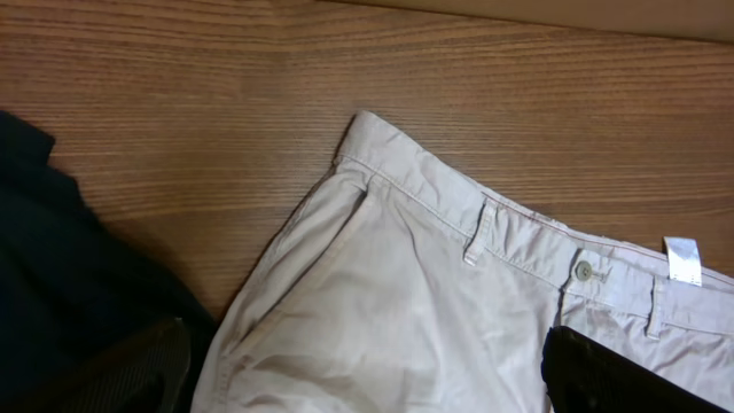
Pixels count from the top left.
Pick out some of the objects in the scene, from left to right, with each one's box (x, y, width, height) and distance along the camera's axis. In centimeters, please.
1. black cloth: [0, 111, 216, 300], 23.6 cm
2. beige pants: [194, 112, 540, 301], 29.6 cm

